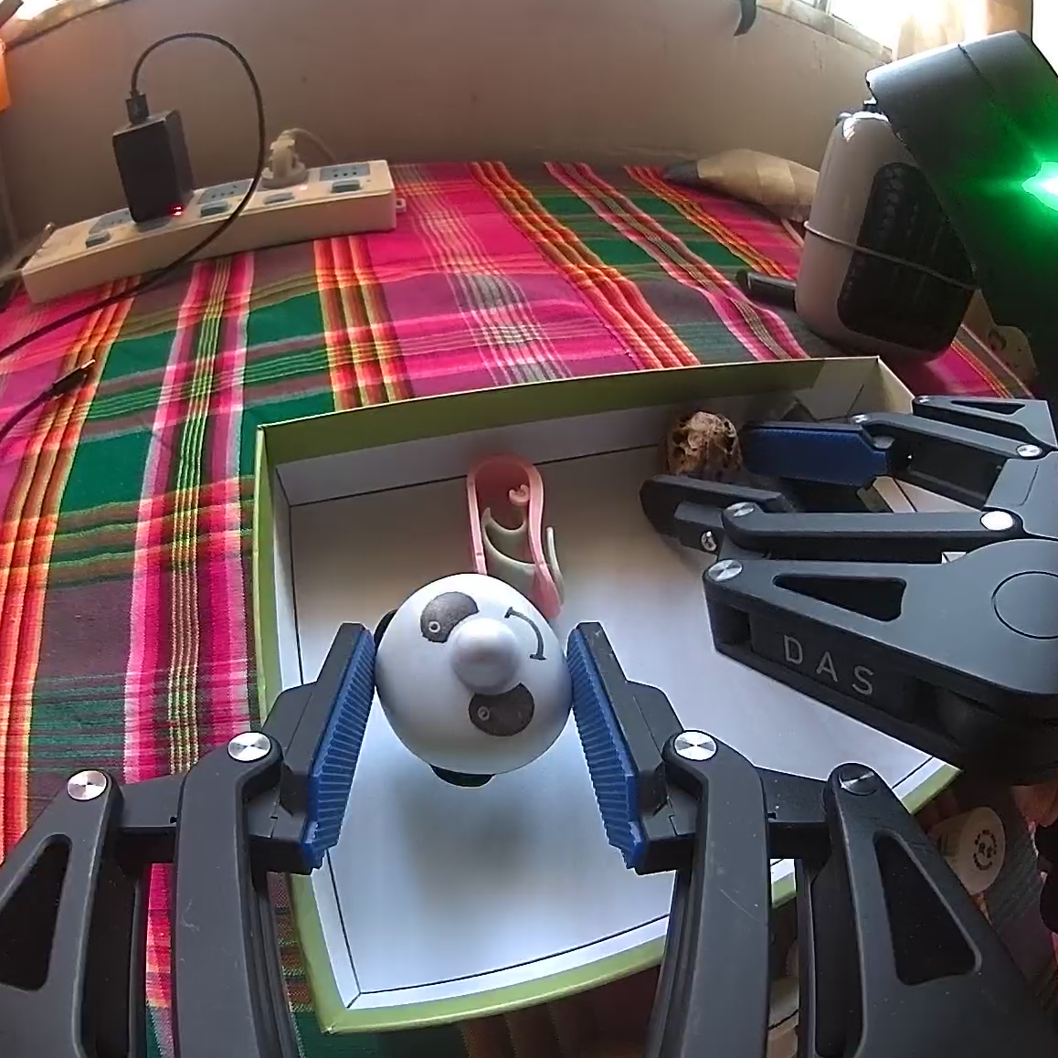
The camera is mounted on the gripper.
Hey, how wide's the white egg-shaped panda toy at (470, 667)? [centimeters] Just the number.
3.9
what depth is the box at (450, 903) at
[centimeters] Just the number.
10.2
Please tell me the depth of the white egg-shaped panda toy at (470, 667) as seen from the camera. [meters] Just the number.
0.104
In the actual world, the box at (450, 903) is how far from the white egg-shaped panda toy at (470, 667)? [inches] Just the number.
2.3
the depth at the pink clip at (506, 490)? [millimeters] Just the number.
159
